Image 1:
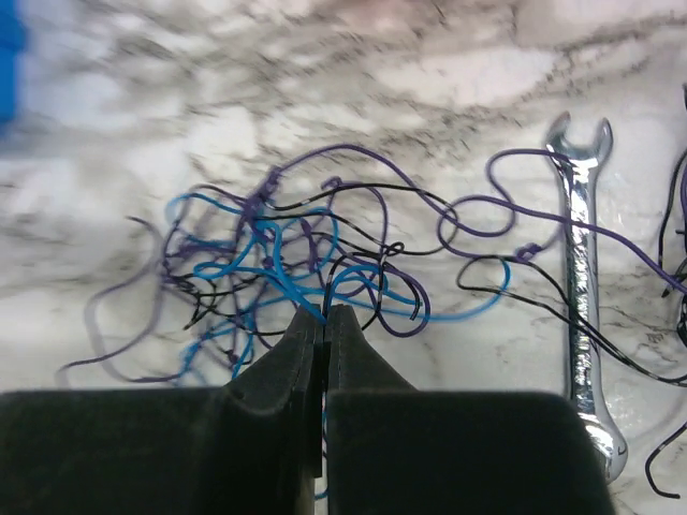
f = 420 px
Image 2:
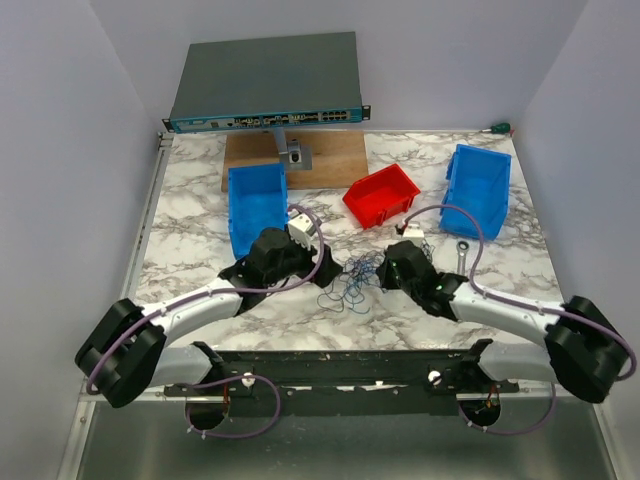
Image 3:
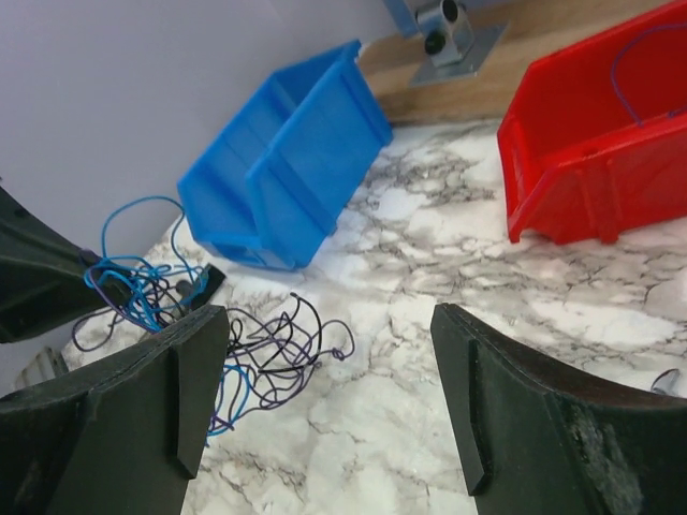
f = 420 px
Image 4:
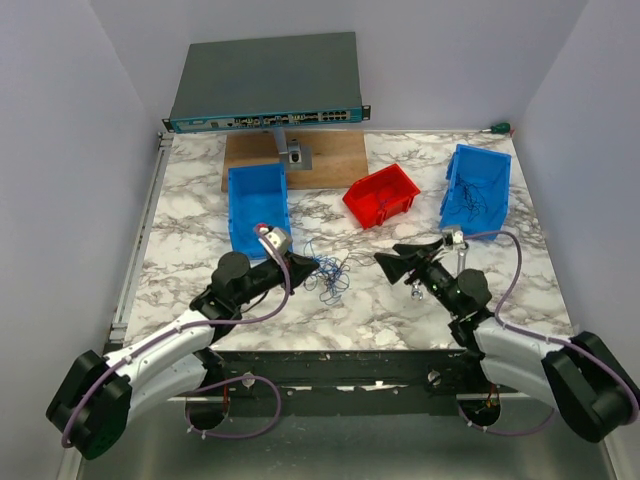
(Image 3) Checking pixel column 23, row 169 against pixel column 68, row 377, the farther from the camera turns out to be pixel column 23, row 169.
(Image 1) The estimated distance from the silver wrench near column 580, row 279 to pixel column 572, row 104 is 7.3 centimetres.
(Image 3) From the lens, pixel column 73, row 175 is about 66.5 centimetres away.
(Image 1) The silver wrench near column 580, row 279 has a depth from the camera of 17.2 centimetres.
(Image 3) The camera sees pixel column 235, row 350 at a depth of 40.6 centimetres.
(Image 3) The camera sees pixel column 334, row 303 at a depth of 37.6 centimetres.
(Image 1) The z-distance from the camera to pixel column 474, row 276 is 18.5 centimetres.
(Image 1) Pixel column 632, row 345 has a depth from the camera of 16.8 centimetres.
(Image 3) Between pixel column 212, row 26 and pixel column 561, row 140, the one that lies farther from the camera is pixel column 212, row 26.
